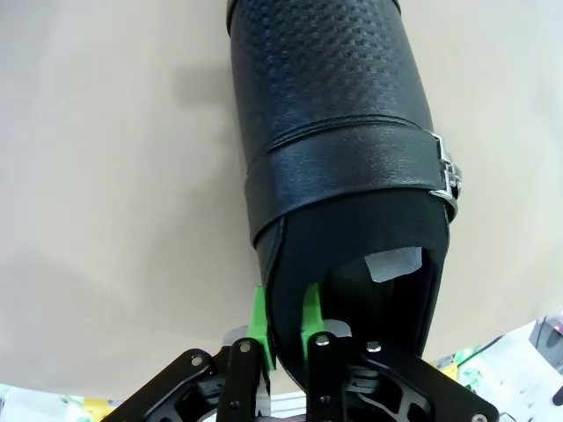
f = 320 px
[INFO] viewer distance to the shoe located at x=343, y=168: 95 mm
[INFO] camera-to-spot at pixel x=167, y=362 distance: 213 mm
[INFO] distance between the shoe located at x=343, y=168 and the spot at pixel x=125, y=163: 126 mm
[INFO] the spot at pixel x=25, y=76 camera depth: 130 mm
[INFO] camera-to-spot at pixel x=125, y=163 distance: 162 mm
